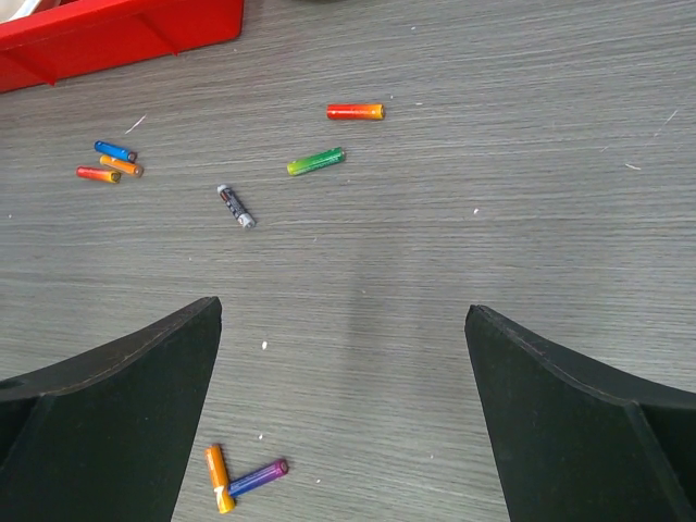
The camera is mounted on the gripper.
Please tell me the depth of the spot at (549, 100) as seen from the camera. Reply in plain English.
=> Roughly 0.279 metres from the viewpoint.
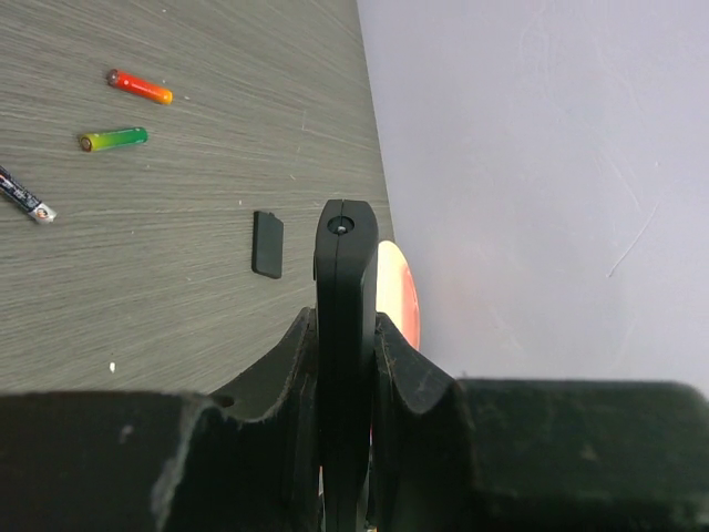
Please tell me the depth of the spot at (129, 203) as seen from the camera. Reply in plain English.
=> Roughly 0.275 metres from the viewpoint.
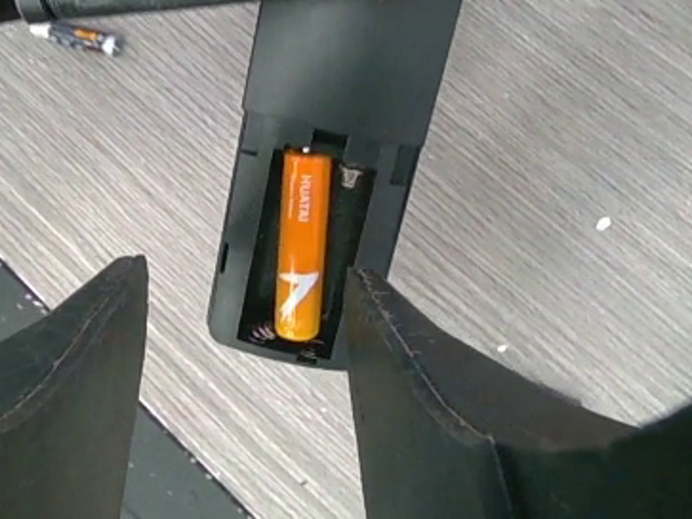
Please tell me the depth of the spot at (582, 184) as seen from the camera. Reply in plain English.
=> Roughly 0.297 metres from the viewpoint.
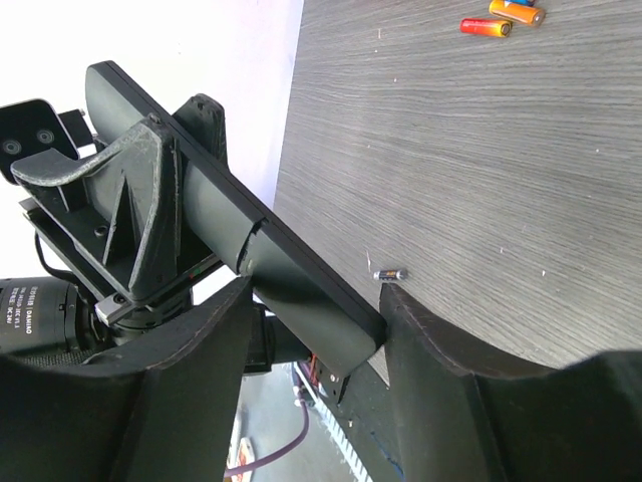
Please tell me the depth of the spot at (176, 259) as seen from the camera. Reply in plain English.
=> Roughly 0.170 metres from the viewpoint.
